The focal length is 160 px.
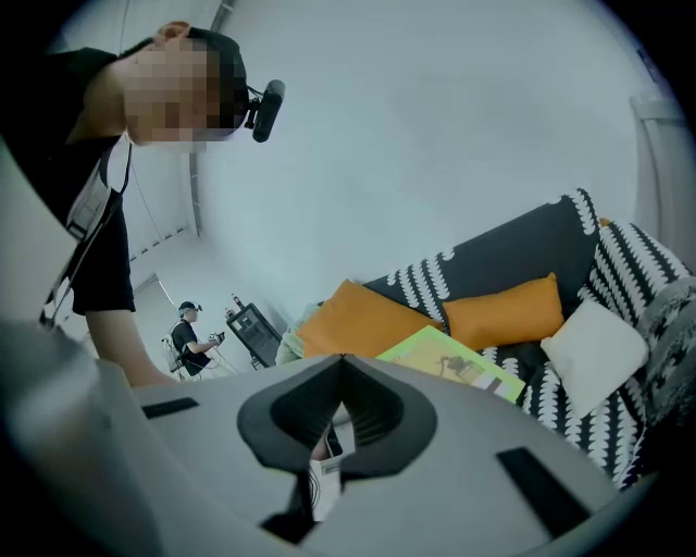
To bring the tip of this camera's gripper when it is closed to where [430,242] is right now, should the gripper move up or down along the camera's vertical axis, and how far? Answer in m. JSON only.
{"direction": "up", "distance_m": 0.178}

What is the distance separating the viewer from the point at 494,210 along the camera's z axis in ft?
1.303

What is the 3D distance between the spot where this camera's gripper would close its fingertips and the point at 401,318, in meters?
0.574

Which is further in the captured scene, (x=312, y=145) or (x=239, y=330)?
(x=239, y=330)

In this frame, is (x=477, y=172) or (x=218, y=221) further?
(x=218, y=221)

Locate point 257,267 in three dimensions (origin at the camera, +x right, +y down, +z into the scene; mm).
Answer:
(-952, -87, 1576)

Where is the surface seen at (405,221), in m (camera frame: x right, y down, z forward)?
(0.211, -0.205, 0.592)

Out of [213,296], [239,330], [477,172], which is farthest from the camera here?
[213,296]

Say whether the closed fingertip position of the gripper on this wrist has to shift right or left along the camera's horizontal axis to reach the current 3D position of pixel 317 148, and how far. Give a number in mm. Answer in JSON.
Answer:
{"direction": "left", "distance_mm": 134}

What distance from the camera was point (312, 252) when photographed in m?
0.993

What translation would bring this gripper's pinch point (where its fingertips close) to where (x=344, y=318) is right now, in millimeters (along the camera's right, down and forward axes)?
(-15, 132, 592)

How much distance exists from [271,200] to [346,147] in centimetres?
63.4

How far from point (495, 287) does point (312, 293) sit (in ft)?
3.651

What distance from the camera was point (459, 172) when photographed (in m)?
0.404

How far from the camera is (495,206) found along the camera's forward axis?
39.0cm

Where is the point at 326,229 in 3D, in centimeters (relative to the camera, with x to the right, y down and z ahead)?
(-11.6, -23.9, 82.6)

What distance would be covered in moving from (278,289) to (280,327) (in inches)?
36.67

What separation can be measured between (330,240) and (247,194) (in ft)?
2.682

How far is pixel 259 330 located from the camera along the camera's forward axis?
1.665 m

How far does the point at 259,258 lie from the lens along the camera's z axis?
1443 millimetres

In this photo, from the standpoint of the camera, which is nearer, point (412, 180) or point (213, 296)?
point (412, 180)

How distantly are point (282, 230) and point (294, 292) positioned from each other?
1.940 feet

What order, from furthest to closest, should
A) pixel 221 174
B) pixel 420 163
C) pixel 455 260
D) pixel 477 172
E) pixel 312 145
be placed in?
1. pixel 221 174
2. pixel 312 145
3. pixel 455 260
4. pixel 420 163
5. pixel 477 172

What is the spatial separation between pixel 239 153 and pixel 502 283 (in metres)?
1.596

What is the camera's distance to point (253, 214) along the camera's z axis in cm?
114.1

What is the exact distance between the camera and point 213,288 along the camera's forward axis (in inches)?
85.16

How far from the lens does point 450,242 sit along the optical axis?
533 mm
